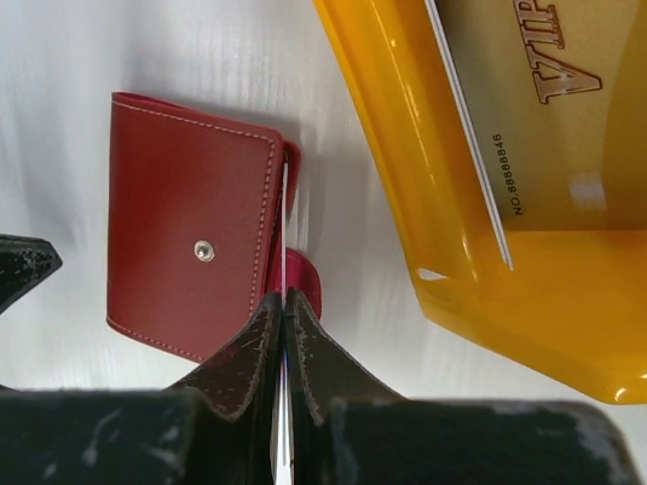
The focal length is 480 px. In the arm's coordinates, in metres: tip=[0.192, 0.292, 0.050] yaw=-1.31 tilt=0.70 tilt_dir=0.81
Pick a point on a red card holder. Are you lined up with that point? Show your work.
Red card holder: at (196, 177)
Spot straight below the gripper: (326, 262)
Offset right in the image: about -0.046 m
Offset up in the image: about 0.032 m
Image right, in the arm's axes = (cos(yaw), sin(yaw)) = (cos(-1.31), sin(-1.31)) = (0.258, -0.966)
Image up, in the arm's axes = (-sin(yaw), cos(yaw)) = (0.966, 0.258)
Move = offset right * image right + offset up * image up = -0.046 * (0.258, -0.966) + 0.032 * (0.966, 0.258) = (0.019, 0.053) m
New position = tip + move = (0.192, 0.292) + (0.019, 0.053) = (0.211, 0.345) m
Distance to move = sqrt(0.019^2 + 0.053^2) = 0.056 m
Lined up (within 0.02 m)? 0.056 >= 0.02, so no
